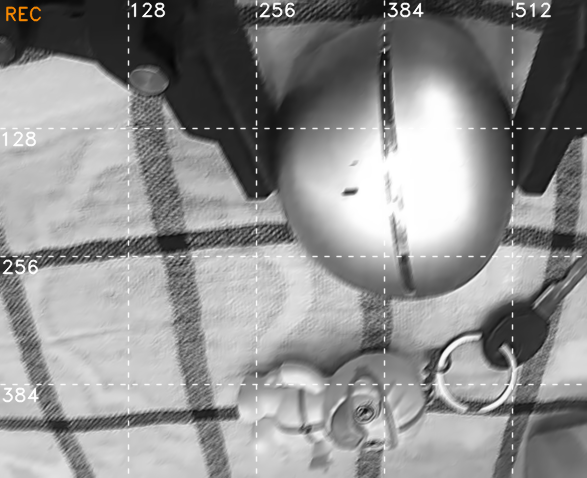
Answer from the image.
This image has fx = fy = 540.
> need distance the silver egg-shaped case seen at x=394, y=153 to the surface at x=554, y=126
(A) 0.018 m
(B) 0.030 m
(B)
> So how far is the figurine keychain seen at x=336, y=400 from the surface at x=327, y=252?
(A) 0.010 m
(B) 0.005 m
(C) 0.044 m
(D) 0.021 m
(C)
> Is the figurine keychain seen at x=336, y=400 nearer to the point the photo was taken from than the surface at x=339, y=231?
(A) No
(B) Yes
(A)
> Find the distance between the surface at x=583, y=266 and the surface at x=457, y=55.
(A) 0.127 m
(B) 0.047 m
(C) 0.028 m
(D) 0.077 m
(D)
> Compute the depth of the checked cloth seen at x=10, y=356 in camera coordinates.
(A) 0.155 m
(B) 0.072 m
(A)
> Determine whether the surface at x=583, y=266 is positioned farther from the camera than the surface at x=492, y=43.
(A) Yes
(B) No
(A)
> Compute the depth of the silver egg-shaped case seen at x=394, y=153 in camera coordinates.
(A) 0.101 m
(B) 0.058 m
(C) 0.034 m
(A)
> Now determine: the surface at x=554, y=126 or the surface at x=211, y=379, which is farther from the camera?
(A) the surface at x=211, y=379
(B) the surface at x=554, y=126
(A)
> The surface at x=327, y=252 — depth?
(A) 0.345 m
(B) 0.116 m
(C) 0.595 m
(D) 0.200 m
(B)
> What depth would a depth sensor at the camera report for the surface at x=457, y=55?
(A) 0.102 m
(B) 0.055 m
(A)
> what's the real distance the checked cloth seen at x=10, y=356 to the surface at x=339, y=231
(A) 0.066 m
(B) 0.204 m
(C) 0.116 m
(C)
